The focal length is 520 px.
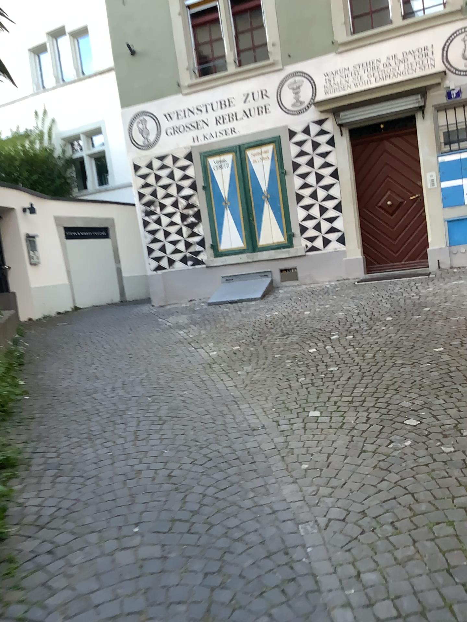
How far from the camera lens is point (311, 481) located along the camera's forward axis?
99.5 inches

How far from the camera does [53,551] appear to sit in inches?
82.8

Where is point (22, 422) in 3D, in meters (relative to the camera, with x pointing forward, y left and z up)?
(3.64, 1.48, -0.83)

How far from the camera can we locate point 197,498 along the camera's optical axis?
8.09 feet

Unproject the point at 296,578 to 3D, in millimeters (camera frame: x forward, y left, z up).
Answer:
(1865, -232, -988)

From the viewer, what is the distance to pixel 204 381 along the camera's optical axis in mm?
4438

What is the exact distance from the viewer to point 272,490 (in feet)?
8.14

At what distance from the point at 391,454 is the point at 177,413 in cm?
158

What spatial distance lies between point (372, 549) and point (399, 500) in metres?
0.34

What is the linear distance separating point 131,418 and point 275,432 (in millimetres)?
1065

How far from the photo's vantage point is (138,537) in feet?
7.14

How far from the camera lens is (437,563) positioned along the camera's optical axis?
1.83 meters

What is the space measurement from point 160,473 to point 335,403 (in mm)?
1327

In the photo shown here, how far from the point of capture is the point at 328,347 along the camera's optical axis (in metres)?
4.94

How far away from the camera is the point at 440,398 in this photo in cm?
322

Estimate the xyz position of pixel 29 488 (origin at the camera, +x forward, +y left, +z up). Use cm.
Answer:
(265, 104, -94)
